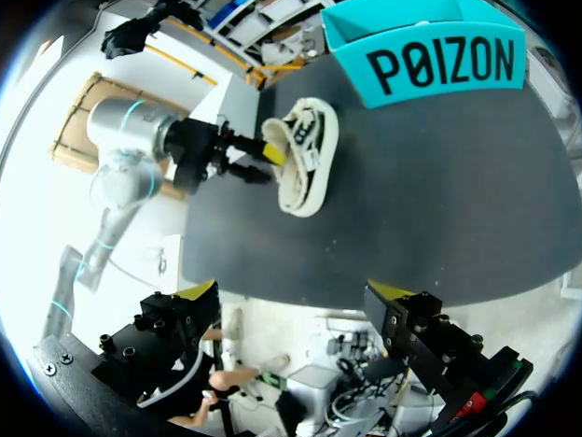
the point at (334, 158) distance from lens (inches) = 14.4
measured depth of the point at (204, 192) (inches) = 27.2
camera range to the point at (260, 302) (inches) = 53.9
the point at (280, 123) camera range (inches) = 11.7
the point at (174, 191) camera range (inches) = 50.9
